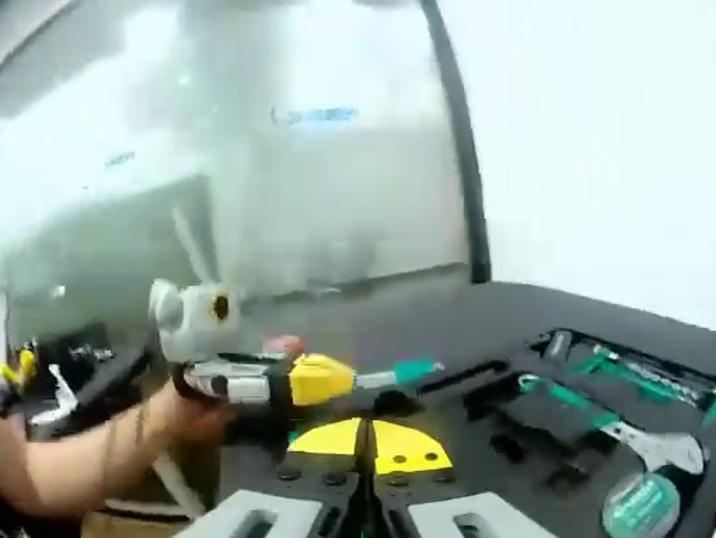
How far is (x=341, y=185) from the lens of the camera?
795 millimetres

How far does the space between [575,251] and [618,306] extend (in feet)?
0.559

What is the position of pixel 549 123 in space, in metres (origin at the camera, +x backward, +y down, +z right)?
(-0.521, -0.346, 0.437)

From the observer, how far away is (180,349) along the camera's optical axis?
0.218 meters

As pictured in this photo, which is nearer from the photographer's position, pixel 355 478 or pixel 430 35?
pixel 355 478

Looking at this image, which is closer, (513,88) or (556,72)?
(556,72)

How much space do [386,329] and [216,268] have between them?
1.623 ft

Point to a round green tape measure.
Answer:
(641, 507)

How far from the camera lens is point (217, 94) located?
2.213ft

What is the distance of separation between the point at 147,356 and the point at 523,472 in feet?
2.652

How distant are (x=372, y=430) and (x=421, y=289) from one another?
81.3cm

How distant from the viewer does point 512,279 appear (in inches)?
30.51

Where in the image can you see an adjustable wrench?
(641,437)

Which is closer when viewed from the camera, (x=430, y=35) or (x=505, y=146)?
(x=505, y=146)

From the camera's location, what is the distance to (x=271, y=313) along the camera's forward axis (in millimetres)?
790

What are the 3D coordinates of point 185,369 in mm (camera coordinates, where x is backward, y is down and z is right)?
(-219, 86, -153)

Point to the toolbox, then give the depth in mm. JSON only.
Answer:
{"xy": [584, 412], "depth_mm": 162}

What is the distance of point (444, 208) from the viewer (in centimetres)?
87.7

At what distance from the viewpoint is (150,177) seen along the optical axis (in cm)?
65.5

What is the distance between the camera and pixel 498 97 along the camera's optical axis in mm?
658
